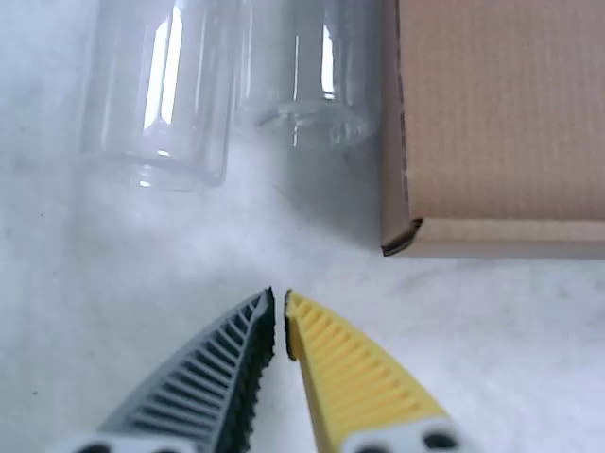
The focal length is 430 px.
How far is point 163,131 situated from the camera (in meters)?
0.17

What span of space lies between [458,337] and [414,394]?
0.08m

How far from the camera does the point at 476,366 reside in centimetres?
16.2

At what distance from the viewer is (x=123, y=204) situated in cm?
17.0

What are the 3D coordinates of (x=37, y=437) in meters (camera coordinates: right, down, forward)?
(-0.098, 0.078, 0.157)

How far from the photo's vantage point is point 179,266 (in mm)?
165

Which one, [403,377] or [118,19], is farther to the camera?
[118,19]

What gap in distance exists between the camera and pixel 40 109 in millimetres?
175

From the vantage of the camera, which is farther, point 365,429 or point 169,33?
point 169,33

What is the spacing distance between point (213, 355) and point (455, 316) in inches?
4.03

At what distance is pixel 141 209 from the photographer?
169 mm

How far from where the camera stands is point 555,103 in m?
0.15

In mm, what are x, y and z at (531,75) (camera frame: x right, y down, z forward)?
(82, -55, 154)

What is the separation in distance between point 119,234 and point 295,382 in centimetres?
8.9

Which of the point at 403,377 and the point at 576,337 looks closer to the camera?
the point at 403,377

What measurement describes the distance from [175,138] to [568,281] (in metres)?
0.16

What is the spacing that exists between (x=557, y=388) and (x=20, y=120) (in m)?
0.23

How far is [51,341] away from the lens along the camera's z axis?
16.2 cm

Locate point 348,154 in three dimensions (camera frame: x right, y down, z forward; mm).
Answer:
(18, -29, 170)

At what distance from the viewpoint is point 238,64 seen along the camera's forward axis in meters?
0.17

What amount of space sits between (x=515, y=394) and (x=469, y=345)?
0.02m
